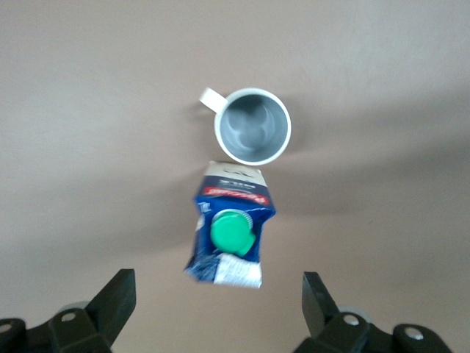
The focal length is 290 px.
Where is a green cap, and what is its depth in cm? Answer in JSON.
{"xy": [232, 235], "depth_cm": 23.5}
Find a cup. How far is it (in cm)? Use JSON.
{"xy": [252, 123], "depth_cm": 40.4}
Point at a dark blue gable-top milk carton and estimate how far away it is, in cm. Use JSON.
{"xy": [233, 202], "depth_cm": 24.2}
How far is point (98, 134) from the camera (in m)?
0.409
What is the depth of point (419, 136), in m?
0.410
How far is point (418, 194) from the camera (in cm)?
42.9
